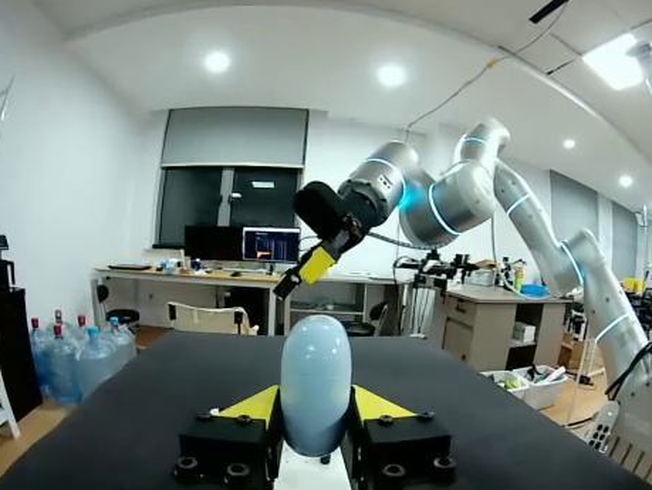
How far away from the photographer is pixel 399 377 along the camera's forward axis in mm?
494

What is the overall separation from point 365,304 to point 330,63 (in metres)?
2.15

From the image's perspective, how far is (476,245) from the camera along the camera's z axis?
2.99 meters

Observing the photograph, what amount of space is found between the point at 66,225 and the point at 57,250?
220 mm

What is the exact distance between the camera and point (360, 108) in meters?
2.82

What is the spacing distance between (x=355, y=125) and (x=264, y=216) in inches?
54.98

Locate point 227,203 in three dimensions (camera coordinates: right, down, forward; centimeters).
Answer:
(-101.7, -44.5, 299.9)

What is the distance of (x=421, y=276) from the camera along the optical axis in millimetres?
2393

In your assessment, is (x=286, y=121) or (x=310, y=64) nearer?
(x=310, y=64)

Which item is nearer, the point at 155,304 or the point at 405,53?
the point at 405,53

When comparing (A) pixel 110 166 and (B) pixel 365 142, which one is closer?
(A) pixel 110 166

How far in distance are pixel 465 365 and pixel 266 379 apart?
405mm

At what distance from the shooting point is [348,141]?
3082mm

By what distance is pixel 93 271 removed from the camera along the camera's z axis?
2028 millimetres

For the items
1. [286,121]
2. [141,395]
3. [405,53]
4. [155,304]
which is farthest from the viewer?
[286,121]

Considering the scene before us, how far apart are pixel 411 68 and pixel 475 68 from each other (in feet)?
1.67

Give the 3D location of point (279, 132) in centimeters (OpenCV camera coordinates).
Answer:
(-48.4, -120.2, 300.3)

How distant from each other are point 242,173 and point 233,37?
5.094 feet

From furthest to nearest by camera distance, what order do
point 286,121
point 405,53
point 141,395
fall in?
point 286,121 > point 405,53 > point 141,395

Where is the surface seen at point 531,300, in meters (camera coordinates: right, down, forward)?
(1.457, 0.347, 1.719)

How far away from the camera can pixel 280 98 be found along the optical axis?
271.0 centimetres

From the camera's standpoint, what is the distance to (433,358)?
59.2cm

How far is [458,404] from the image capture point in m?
0.38
